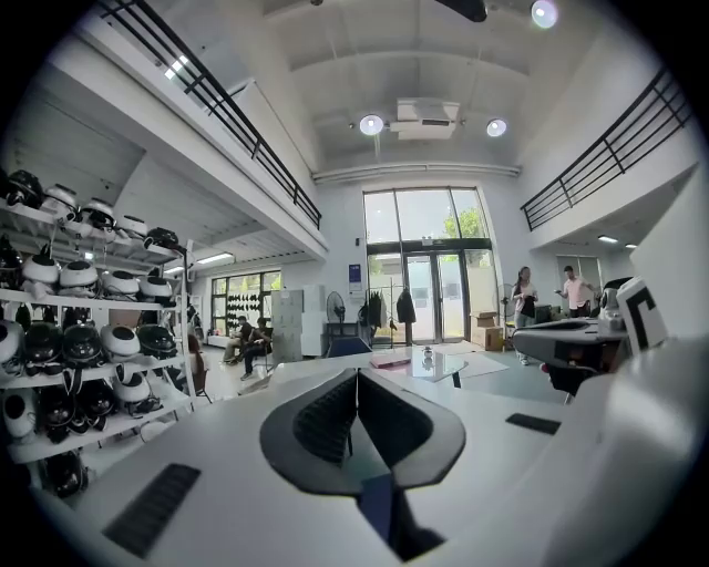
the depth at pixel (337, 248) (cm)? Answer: 428.1
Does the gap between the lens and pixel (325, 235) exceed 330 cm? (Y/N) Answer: Y
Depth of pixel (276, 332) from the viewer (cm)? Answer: 384.5
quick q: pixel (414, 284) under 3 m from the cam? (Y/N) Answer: N
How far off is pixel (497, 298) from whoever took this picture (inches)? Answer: 138.6
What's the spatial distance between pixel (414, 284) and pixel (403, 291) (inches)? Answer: 20.3
